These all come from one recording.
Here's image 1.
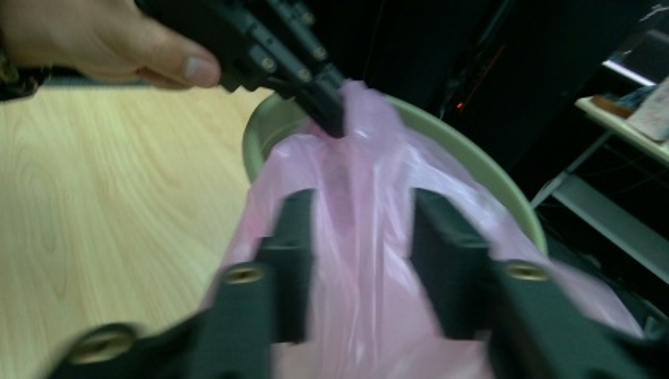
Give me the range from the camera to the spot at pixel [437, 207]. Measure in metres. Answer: 0.09
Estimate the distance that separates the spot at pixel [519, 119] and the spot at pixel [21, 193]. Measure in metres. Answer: 1.75
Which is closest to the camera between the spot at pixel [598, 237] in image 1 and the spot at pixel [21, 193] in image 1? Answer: spot at pixel [21, 193] in image 1
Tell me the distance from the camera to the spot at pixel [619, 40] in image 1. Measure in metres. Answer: 1.25
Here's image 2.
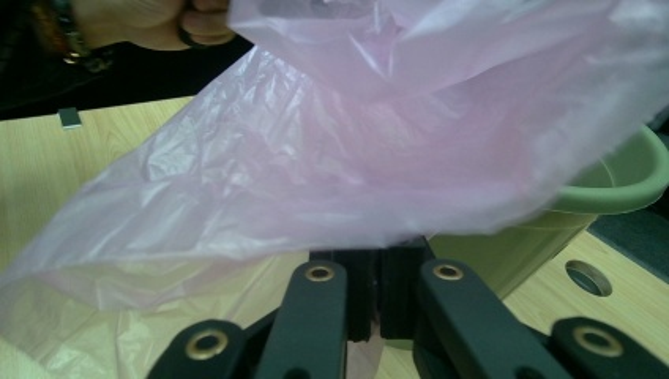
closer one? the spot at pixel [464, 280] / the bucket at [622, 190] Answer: spot at pixel [464, 280]
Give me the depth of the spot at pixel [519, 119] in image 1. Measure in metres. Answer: 1.59
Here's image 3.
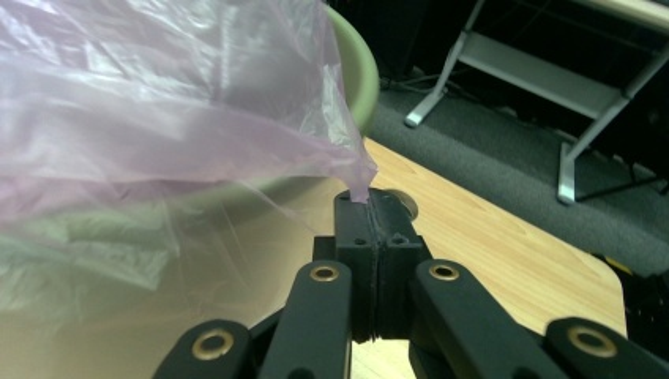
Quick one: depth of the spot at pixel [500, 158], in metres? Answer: 1.63
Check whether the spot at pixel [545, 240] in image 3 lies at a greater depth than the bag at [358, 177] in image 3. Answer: Yes
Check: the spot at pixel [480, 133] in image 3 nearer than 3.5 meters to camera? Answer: Yes
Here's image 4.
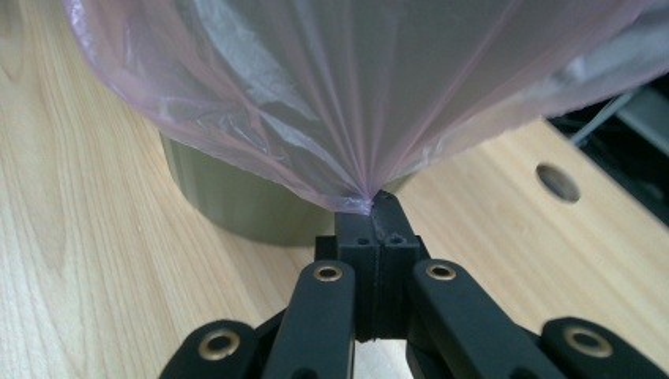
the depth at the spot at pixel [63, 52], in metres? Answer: 0.25
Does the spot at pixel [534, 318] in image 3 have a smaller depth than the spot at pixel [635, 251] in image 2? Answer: Yes
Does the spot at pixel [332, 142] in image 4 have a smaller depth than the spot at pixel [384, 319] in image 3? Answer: No
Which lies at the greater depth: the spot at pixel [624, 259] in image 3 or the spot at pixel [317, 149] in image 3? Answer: spot at pixel [624, 259] in image 3
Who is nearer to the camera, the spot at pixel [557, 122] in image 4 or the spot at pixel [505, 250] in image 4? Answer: spot at pixel [505, 250] in image 4
